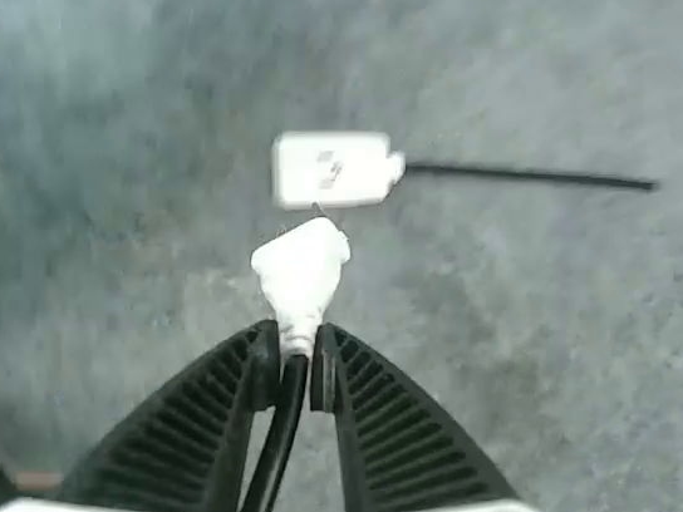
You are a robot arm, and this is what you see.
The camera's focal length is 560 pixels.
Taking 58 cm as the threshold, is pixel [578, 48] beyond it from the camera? no
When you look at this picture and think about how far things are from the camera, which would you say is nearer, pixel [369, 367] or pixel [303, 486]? pixel [369, 367]
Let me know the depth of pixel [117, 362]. around 25.6 cm
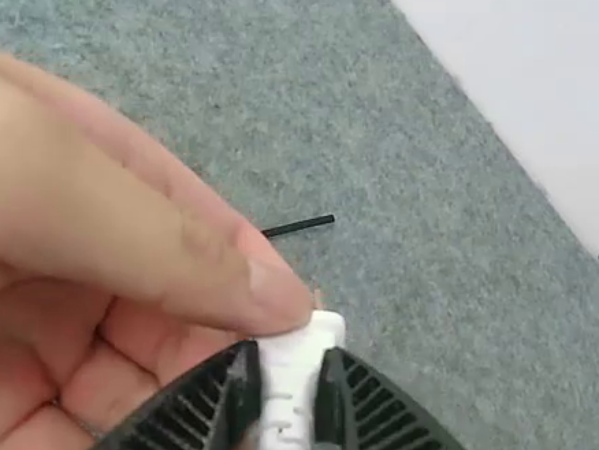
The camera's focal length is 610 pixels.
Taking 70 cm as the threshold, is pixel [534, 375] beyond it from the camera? no
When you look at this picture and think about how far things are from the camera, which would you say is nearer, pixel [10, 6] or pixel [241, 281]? pixel [241, 281]
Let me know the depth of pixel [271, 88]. around 45.5 cm
